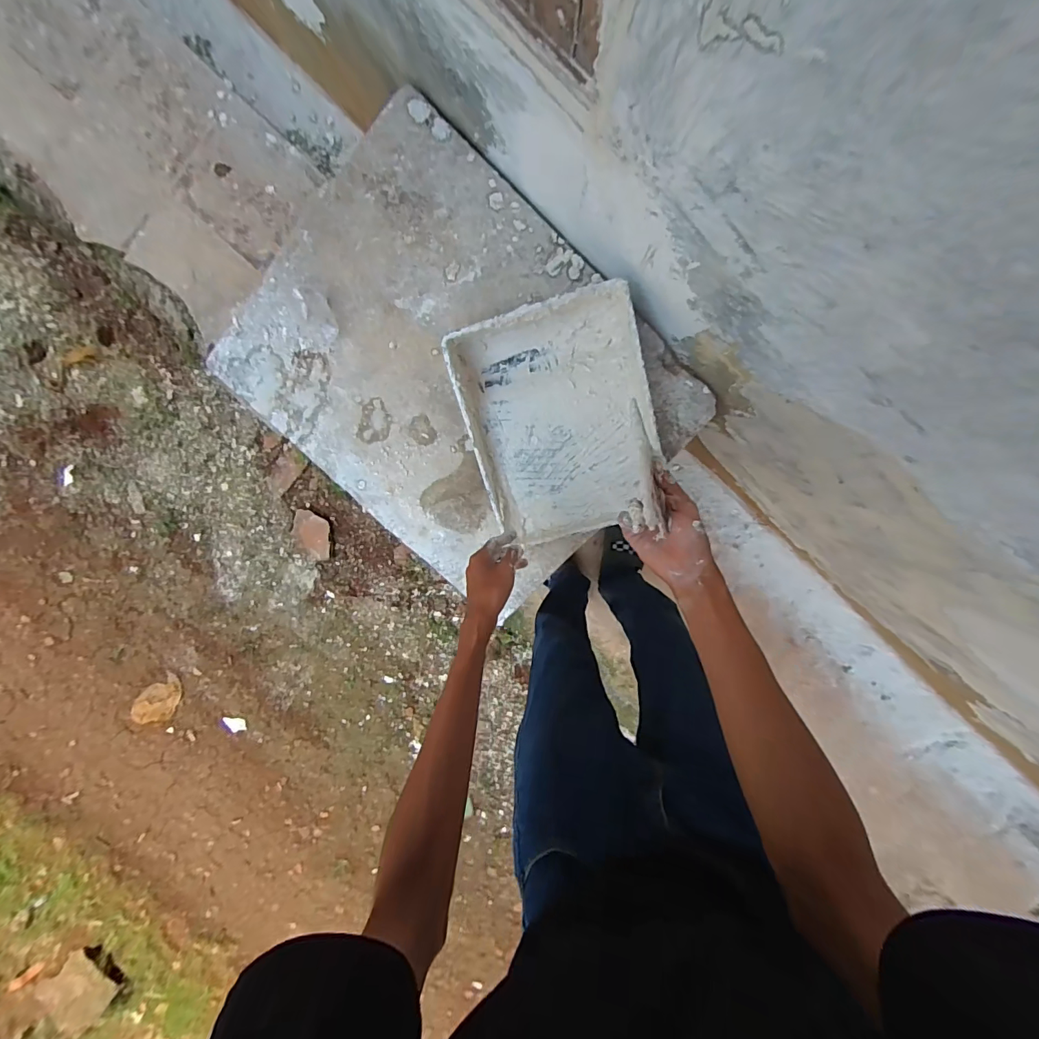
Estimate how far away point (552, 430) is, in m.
0.69
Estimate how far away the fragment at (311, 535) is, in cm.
149.6
